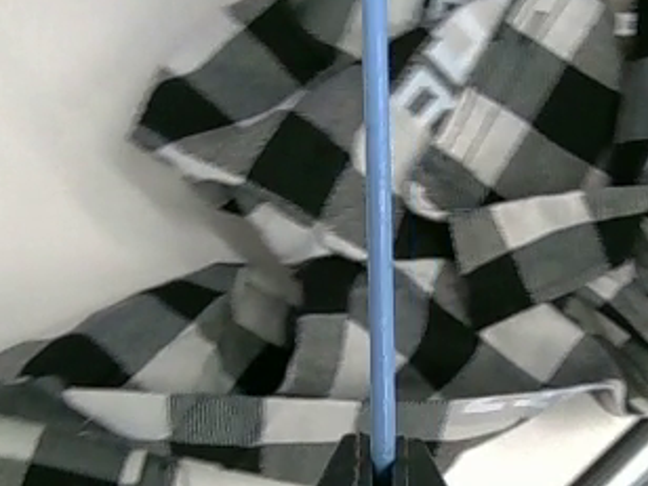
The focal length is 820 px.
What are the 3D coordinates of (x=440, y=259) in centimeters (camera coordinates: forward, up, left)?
(37.6, -0.8, -5.4)

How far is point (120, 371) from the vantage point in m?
0.337

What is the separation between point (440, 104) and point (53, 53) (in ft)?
0.614

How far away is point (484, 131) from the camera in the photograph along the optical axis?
0.395 metres

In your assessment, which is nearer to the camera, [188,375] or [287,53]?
[188,375]

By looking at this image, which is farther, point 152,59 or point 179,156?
point 152,59

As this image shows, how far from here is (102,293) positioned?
390 mm

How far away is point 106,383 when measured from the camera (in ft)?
1.089

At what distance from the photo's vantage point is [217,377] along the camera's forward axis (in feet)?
1.205

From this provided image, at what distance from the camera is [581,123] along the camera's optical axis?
15.77 inches

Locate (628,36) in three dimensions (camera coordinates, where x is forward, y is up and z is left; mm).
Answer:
(403, 101, -149)

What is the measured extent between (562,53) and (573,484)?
21.3cm

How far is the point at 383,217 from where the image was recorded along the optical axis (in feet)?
0.448

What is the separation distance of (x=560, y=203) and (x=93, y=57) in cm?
23.4

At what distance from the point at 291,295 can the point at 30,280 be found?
119 millimetres

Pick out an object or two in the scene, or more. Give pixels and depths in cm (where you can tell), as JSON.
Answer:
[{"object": "wire", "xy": [375, 150]}, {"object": "shirt", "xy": [564, 108], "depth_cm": 40.1}]

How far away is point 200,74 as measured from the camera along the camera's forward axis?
39.2cm
